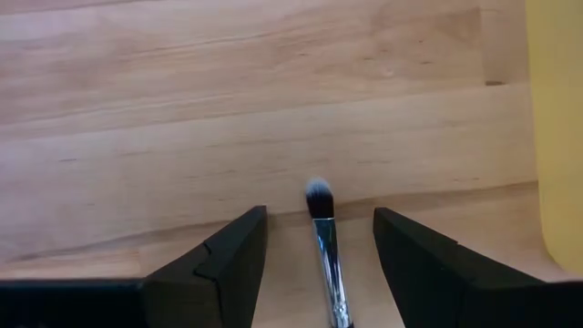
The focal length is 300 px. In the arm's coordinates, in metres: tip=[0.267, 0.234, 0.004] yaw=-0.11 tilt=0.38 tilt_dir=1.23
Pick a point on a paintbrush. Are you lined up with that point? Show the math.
Paintbrush: at (325, 246)
Going straight down, the gripper lands at: (321, 218)
Gap right in the picture: about 0.001 m
Gap up in the picture: about -0.009 m
Picture right, in the arm's axes = (cos(yaw), sin(yaw)) = (cos(-0.11), sin(-0.11)) = (0.994, -0.110)
Picture up, in the arm's axes = (-sin(yaw), cos(yaw)) = (0.110, 0.994)
Move = gap right * picture right + gap up * picture up = 0.001 * (0.994, -0.110) + (-0.009) * (0.110, 0.994) = (0.000, -0.009) m
Goal = tip + move = (0.267, 0.234) + (0.000, -0.009) = (0.267, 0.225) m
Distance to move = sqrt(0.000^2 + (-0.009)^2) = 0.009 m
Lined up (within 0.02 m)? 0.009 < 0.02, so yes
